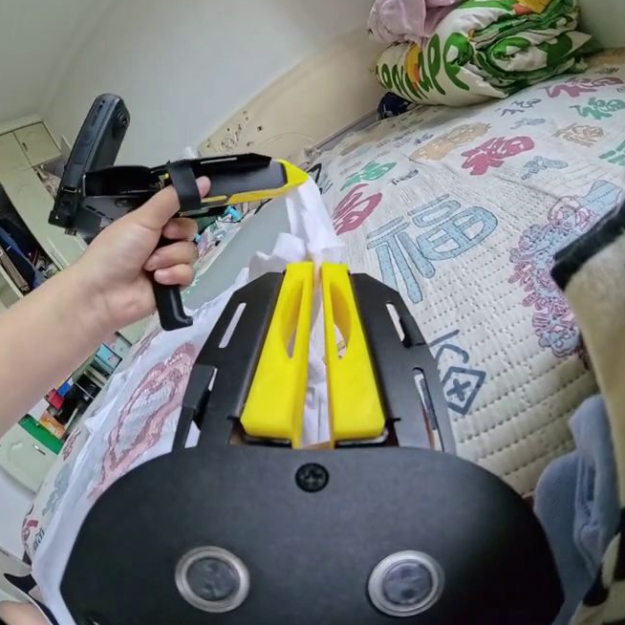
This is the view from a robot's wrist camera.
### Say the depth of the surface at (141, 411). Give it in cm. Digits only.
45.6

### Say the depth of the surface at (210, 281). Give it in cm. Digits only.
89.5

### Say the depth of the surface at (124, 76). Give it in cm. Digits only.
166.0

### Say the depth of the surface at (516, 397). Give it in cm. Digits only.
15.2

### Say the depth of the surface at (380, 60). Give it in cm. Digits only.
116.8

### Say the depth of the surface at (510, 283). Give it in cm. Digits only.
21.0

